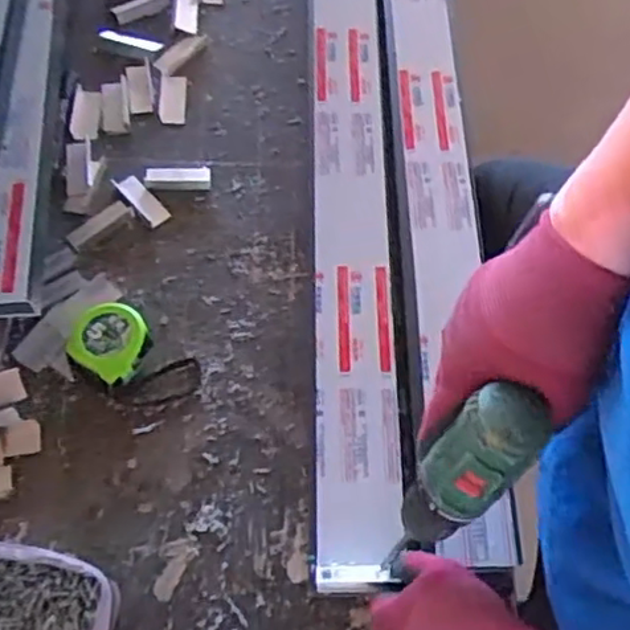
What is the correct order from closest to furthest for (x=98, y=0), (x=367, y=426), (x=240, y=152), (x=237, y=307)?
(x=367, y=426) < (x=237, y=307) < (x=240, y=152) < (x=98, y=0)

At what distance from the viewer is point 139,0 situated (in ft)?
2.981

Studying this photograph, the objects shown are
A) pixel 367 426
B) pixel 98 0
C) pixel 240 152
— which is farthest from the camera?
pixel 98 0

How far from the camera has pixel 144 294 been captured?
0.744m

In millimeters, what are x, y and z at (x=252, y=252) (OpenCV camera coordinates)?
(-62, -62, 766)

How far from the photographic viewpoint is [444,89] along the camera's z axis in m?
0.823

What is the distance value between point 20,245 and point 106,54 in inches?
13.00

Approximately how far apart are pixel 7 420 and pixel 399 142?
1.501 ft

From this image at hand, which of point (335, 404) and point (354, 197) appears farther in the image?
point (354, 197)

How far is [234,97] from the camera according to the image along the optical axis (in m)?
0.859

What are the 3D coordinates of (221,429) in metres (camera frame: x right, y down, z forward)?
(-0.082, 0.101, 0.686)

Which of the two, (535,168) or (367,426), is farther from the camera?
(535,168)

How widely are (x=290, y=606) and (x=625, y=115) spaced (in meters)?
0.443

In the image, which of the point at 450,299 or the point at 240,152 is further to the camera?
the point at 240,152

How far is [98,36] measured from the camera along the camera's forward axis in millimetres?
880

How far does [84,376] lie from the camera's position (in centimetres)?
70.2

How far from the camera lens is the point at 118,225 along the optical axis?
775 mm

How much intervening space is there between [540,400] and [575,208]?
0.347 ft

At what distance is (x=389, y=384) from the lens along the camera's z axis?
67.8 centimetres

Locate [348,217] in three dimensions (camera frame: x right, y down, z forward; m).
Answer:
(0.033, -0.094, 0.753)

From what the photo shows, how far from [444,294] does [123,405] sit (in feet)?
1.003

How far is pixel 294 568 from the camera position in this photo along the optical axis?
2.084ft

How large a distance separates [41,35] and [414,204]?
1.326 ft
